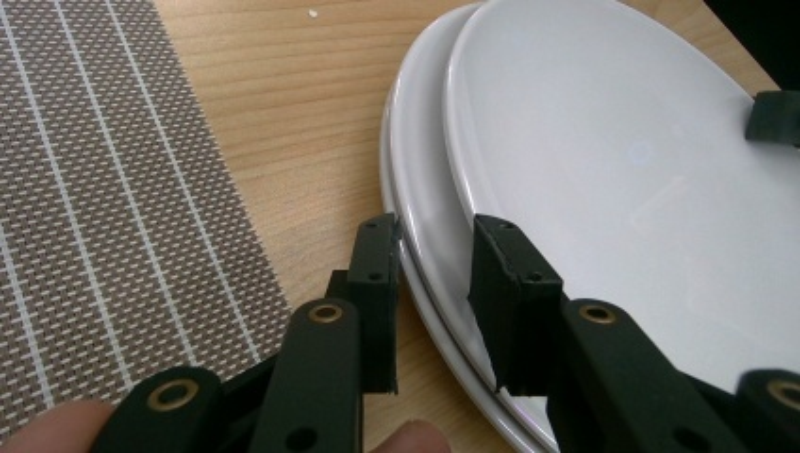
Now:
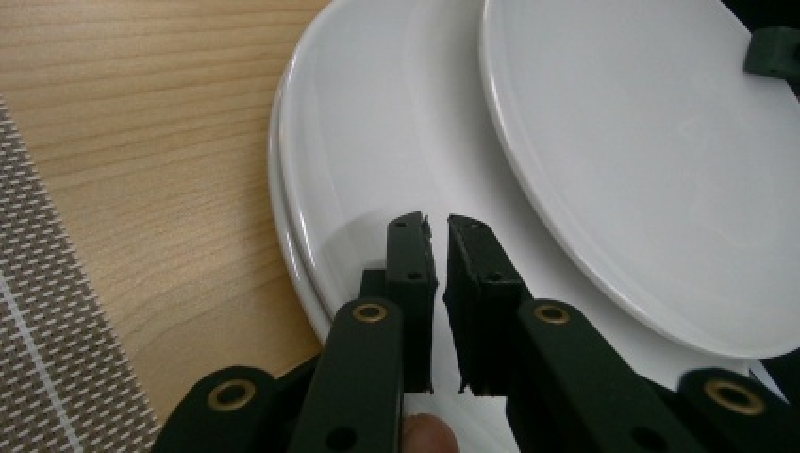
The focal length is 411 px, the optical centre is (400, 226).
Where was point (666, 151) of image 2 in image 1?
[757, 169]
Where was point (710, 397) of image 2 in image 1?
on the gripper
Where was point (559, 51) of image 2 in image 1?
[649, 71]
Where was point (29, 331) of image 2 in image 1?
[229, 289]
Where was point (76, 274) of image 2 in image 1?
[257, 248]
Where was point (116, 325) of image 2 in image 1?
[286, 292]
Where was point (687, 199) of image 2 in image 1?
[780, 216]
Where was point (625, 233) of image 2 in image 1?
[714, 245]
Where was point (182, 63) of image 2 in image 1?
[322, 79]
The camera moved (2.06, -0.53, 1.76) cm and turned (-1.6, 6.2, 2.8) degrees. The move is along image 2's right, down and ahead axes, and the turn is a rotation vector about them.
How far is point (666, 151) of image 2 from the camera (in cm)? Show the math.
Match in image 1: (757, 169)
Lens distortion: small
Without the rotation = (757, 169) rotated by (1.6, -6.2, -2.8) degrees = (684, 147)
Shift in x = 684 - 666 = 18 px
Pixels from centre = 684 - 400 = 284 px
Depth = (focal length * move right - pixels from centre * move ahead) / shift = (411 * 2.06 - 284 * 1.76) / 18 = (846.66 - 499.84) / 18 = 346.82 / 18 = 19.3 cm
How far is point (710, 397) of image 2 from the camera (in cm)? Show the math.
Match in image 1: it moves with the camera, so can't triangulate
Depth ~ 5.5 cm
